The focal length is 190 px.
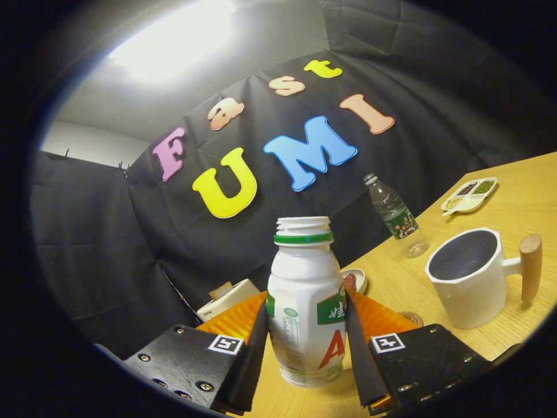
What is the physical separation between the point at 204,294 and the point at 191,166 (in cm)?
70.4

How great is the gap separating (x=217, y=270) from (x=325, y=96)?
41.85 inches

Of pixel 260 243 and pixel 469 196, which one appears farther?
pixel 260 243

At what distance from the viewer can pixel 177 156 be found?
0.91 meters

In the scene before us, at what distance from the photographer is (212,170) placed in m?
0.84

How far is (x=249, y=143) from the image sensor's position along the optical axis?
820mm

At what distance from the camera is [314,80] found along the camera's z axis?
0.79 metres

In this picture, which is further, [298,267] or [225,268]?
[225,268]

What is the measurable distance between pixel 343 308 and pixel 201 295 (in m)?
0.89

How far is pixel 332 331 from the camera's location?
9.0 cm

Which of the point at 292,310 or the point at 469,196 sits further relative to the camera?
the point at 469,196

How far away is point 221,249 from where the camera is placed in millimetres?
781

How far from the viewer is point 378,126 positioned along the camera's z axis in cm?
69.4

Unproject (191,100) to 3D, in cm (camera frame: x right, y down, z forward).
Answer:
(-61.4, -80.7, 96.0)

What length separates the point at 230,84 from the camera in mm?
905

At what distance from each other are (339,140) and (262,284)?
77.1cm

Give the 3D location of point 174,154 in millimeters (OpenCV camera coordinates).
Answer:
(-598, -351, 918)

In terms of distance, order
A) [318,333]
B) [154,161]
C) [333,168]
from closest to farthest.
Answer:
[318,333], [333,168], [154,161]

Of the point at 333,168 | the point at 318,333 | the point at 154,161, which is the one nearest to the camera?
the point at 318,333

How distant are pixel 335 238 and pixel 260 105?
81.2 centimetres

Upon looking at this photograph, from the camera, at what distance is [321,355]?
8.5 centimetres

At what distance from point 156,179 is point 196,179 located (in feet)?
0.99

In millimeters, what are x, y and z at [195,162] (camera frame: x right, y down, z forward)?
(-425, -263, 871)
